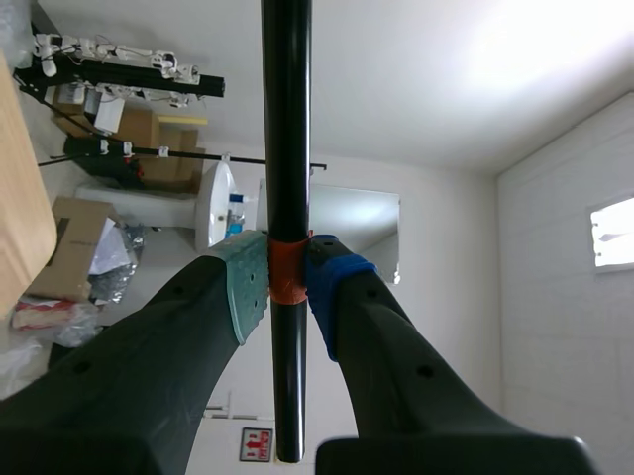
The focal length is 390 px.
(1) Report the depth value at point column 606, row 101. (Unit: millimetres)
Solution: 1821 mm
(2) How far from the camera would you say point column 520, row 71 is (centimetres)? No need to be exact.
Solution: 167 cm
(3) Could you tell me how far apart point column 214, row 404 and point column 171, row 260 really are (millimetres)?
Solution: 889 mm
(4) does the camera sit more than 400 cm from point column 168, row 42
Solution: no
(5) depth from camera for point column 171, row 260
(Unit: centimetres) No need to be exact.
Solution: 239 cm
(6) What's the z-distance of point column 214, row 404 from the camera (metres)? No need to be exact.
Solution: 2.20 m
